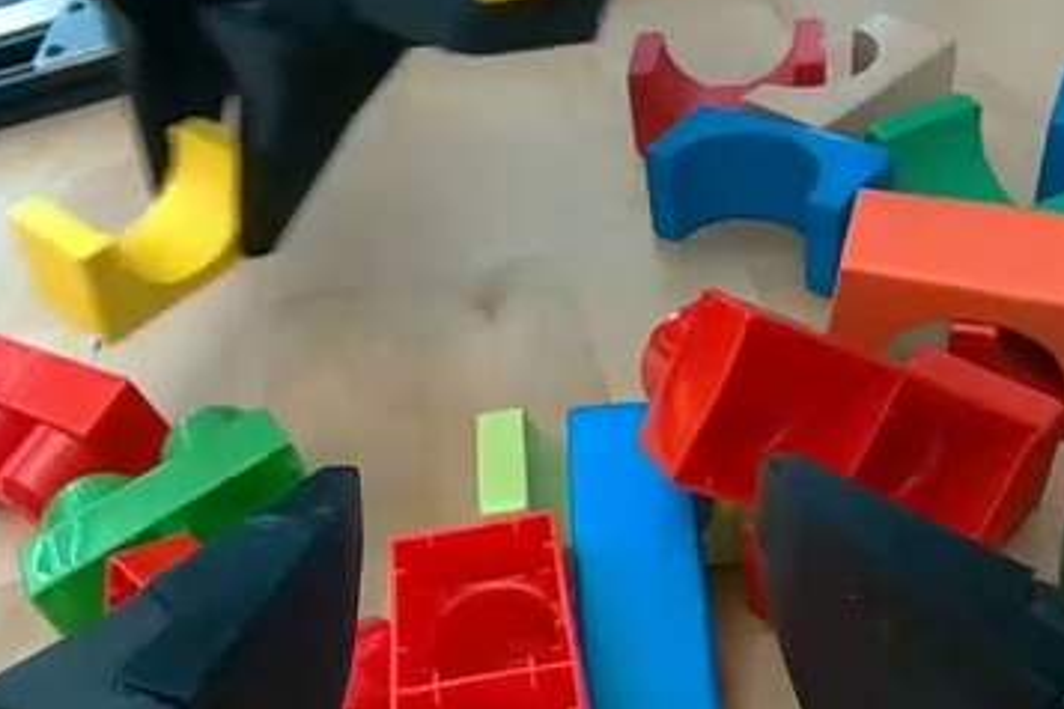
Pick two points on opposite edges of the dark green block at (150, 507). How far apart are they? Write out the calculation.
Physical size ≈ 6.1 cm
Edge pixels: (27, 589), (276, 425)
Size in the image = √((276 − 27)² + (589 − 425)²) = 298 px
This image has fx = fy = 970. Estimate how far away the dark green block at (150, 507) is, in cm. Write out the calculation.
Distance = focal length × physical size / size in the image = 970 × 6.1 / 298 = 19.9 cm
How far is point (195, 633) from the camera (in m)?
0.07
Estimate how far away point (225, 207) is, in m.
0.25
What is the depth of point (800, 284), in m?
0.26
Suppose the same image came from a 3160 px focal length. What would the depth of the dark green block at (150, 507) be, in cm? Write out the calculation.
Distance = focal length × physical size / size in the image = 3160 × 6.1 / 298 = 64.7 cm
